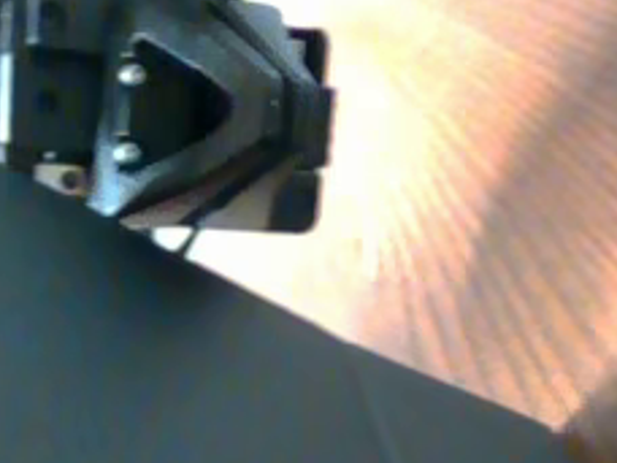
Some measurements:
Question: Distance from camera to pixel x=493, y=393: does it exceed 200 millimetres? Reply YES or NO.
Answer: YES

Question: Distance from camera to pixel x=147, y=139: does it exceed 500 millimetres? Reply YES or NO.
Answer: NO

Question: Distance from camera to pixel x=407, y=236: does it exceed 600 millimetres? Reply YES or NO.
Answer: NO

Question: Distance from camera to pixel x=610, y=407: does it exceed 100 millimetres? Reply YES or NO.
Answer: YES

